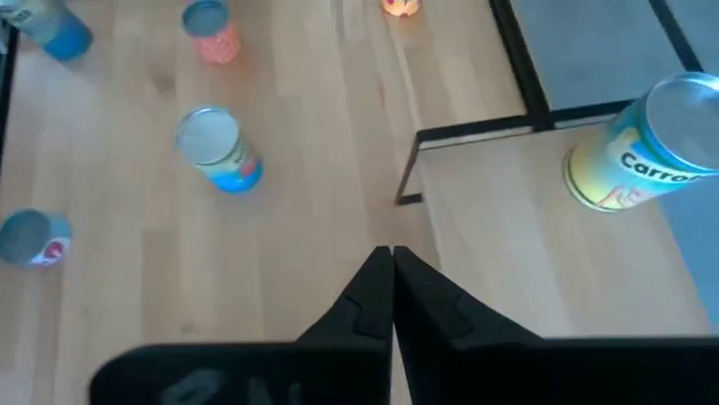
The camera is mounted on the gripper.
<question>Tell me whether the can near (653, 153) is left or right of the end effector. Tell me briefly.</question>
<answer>Easy: right.</answer>
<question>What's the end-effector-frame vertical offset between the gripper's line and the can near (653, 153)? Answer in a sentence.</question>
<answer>Shift 0.4 centimetres up to line up.</answer>
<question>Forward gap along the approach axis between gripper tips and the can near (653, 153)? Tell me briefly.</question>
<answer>Approx. 12.6 centimetres.</answer>
